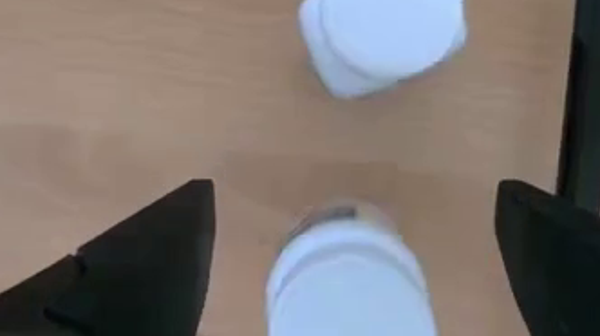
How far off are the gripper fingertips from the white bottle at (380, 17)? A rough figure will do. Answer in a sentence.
I estimate 7 cm.
